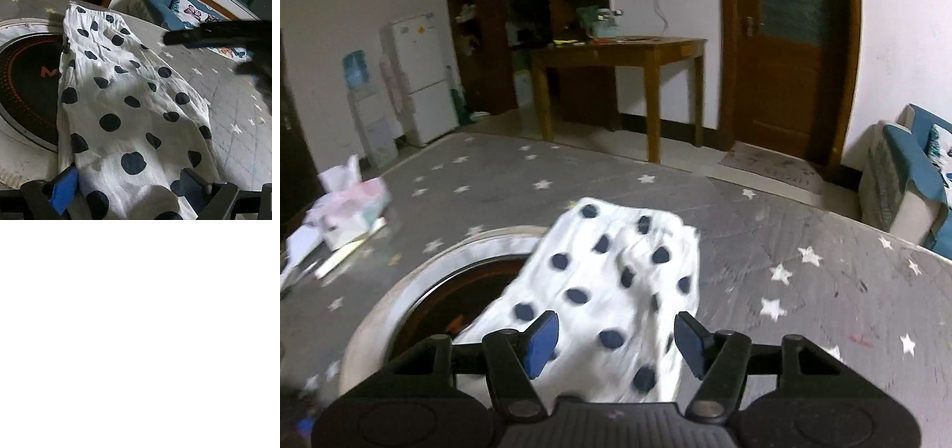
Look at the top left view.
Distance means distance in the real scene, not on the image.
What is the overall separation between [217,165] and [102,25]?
0.964ft

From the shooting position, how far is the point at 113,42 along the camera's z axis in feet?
1.243

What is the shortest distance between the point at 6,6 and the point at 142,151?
1.125 feet

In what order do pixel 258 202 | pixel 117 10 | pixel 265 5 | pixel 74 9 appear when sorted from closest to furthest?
pixel 258 202 → pixel 74 9 → pixel 117 10 → pixel 265 5

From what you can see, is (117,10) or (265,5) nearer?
(117,10)

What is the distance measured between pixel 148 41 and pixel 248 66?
10.57 inches

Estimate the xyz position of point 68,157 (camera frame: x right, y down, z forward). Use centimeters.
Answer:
(-5.2, 3.7, 17.0)

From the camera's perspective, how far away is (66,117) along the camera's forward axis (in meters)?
0.202

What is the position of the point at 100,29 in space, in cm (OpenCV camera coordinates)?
(-6.0, -14.2, 38.1)

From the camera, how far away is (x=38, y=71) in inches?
9.77

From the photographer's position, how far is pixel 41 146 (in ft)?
0.583

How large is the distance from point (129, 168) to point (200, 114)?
153 mm

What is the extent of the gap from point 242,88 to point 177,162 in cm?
43.6

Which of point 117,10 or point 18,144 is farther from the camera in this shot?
point 117,10

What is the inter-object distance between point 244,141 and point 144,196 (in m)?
0.250

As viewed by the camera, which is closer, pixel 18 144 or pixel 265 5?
pixel 18 144

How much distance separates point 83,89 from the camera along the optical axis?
0.778ft

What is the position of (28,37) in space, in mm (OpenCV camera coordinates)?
(-153, -105, 292)

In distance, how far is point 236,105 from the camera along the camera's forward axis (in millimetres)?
442

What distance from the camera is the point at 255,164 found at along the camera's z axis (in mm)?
307

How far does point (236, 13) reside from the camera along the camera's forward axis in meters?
2.782

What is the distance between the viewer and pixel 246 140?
0.349 m

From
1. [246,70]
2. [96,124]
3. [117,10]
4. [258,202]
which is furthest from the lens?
[117,10]
